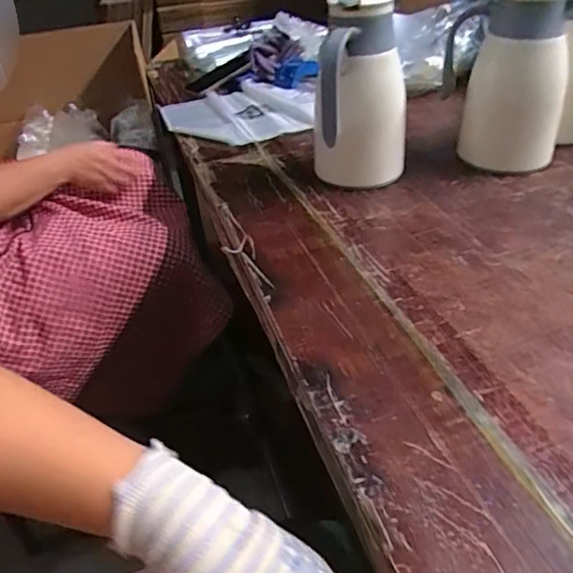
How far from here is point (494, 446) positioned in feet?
1.371

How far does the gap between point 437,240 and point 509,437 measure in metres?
0.287

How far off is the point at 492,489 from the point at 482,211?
408mm

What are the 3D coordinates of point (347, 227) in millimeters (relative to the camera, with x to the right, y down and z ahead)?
(82, -80, 673)

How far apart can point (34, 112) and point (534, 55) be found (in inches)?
49.97

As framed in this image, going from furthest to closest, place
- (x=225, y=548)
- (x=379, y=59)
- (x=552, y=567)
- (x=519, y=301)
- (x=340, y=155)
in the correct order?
(x=340, y=155)
(x=379, y=59)
(x=519, y=301)
(x=552, y=567)
(x=225, y=548)

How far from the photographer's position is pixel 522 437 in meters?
0.421

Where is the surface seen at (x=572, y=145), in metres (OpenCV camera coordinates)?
(0.458, -0.227, 0.801)

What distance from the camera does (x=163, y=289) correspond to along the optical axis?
0.824 metres

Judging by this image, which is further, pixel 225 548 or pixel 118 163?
pixel 118 163

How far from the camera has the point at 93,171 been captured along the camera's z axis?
85.6cm

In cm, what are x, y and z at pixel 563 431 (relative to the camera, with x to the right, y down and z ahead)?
(22.6, 11.6, 42.2)

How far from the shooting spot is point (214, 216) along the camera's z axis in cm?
79.7

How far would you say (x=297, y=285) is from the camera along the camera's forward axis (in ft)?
1.922

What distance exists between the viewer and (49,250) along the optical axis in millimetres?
753

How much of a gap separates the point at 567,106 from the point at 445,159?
197 mm

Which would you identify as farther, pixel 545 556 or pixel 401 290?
pixel 401 290

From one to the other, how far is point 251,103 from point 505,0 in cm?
51.9

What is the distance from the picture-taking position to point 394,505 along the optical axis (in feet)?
1.269

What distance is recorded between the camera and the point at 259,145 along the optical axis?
0.881m

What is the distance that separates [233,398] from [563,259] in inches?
32.17

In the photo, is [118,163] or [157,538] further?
[118,163]

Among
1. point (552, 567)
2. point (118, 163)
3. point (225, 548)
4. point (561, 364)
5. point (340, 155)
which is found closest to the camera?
point (225, 548)
